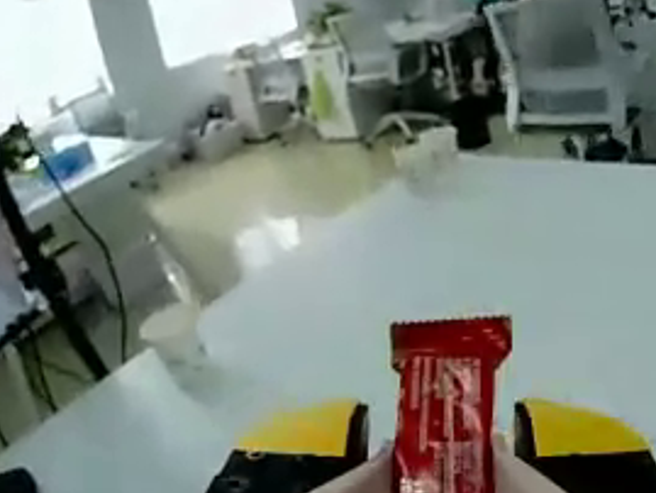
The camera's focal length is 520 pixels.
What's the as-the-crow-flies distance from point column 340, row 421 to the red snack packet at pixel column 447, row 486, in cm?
2.6
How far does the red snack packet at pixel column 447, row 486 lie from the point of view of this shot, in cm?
9.7
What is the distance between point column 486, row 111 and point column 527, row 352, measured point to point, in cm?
335.1
